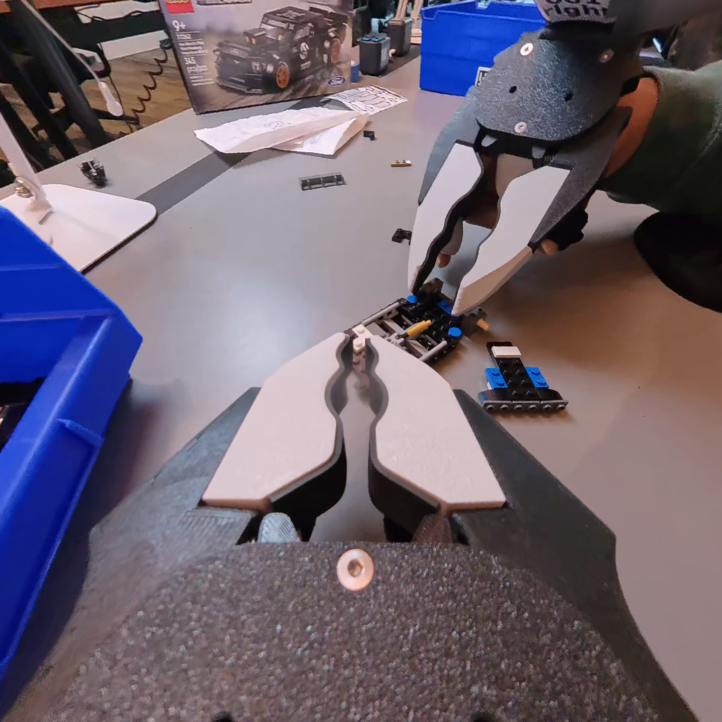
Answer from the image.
The distance from the camera to pixel <274, 100> is 498 mm.
From the camera's viewpoint, the farther of pixel <94, 294> and pixel <494, 375> is pixel <494, 375>.
The camera sees pixel <291, 592> at a depth of 46 mm.
Looking through the camera, pixel <535, 649> is about 41 mm away.
Pixel <334, 278> appears at a camera distance of 248 mm.
Looking through the camera, pixel <558, 264> is about 259 mm away.
